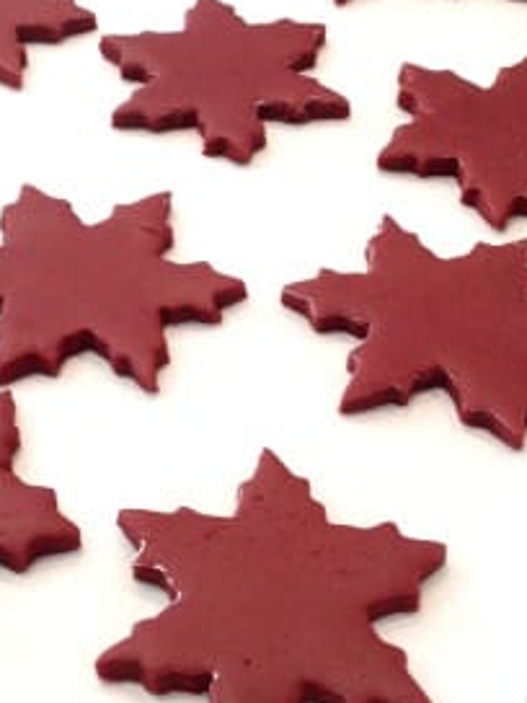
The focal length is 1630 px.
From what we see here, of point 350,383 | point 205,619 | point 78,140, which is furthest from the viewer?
point 78,140

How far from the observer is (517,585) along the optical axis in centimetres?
60

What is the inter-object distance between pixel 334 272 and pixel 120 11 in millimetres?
252

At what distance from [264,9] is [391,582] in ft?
1.36

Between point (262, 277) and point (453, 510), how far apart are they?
155 millimetres

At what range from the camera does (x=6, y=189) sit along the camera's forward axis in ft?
2.52

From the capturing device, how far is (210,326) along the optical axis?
702mm

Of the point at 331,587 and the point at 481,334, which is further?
the point at 481,334

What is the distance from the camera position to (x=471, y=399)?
2.15ft

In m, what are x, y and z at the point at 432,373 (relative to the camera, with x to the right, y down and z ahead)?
(0.07, 0.01, 0.67)

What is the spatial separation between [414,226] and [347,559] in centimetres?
22

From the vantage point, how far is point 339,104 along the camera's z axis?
2.66 ft

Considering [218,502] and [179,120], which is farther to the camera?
[179,120]

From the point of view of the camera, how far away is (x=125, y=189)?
772mm

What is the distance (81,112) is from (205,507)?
27 centimetres

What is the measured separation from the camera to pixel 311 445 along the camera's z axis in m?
0.65

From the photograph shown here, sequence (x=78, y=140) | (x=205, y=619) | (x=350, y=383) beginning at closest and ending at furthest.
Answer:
(x=205, y=619), (x=350, y=383), (x=78, y=140)

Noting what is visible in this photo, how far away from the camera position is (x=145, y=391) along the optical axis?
0.67 meters

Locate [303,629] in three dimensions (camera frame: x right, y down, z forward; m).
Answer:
(0.01, 0.10, 0.56)

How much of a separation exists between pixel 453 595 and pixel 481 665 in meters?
0.03

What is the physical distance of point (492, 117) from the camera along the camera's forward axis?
793 mm

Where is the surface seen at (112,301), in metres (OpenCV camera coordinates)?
(-0.06, -0.02, 0.69)

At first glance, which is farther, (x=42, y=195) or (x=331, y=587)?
(x=42, y=195)
